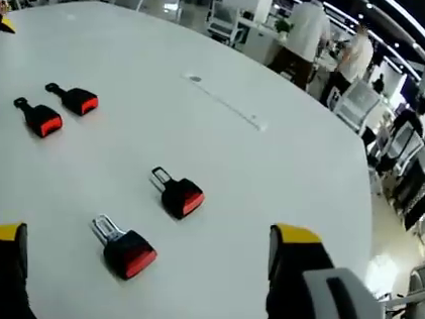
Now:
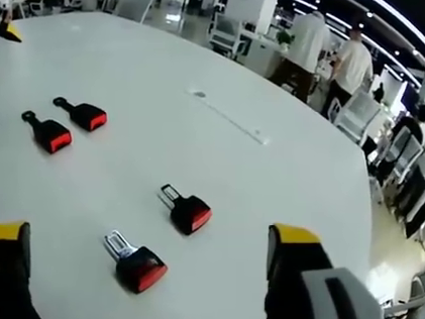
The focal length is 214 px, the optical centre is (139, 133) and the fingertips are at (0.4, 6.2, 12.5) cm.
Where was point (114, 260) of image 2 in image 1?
[102, 245]
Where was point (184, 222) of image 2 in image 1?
[175, 206]
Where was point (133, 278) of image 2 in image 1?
[120, 264]
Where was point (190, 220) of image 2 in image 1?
[181, 204]
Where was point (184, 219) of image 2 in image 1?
[175, 203]
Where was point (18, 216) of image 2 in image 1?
[14, 213]
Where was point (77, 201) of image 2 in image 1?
[67, 185]
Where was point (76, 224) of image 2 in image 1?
[65, 208]
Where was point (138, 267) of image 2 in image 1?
[126, 251]
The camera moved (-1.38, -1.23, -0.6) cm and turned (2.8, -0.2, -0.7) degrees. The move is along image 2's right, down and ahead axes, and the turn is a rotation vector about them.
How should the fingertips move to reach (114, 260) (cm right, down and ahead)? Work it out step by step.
Same point in image 1: (102, 245)
Lens distortion: noticeable, but triangulation still works here
With the camera's turn undone = (102, 245) rotated by (-2.8, 0.2, 0.7) degrees = (100, 258)
Shift in x = 100 − 114 = -14 px
Pixels from centre = 100 − 139 = -39 px
Depth = (focal length × move right − pixels from centre × move ahead) ÷ shift = (214 × (-1.38) − (-39) × (-0.6)) ÷ (-14) = (-295.32 − 23.4) ÷ (-14) = -318.72 ÷ (-14) = 22.8 cm
Right of the camera ≈ -3.1 cm
Down from the camera ≈ 15.7 cm
Offset = (right, down, depth) − fingertips = (-3.1, 15.7, 22.8) − (0.4, 6.2, 12.5) = (-3.5, 9.5, 10.3) cm
Between the fingers? no
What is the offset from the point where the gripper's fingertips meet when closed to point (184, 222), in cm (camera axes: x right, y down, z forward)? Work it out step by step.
Same point in image 1: (175, 206)
Lens distortion: small
With the camera's turn undone = (175, 206) rotated by (-2.8, 0.2, 0.7) degrees = (175, 218)
Shift in x = 175 − 184 = -9 px, too small to triangulate
Estimated depth ≈ 27.2 cm
Right of the camera ≈ 6.1 cm
Down from the camera ≈ 12.3 cm
Offset = (right, down, depth) − fingertips = (6.1, 12.3, 27.2) − (0.4, 6.2, 12.5) = (5.7, 6.1, 14.7) cm
Between the fingers? no
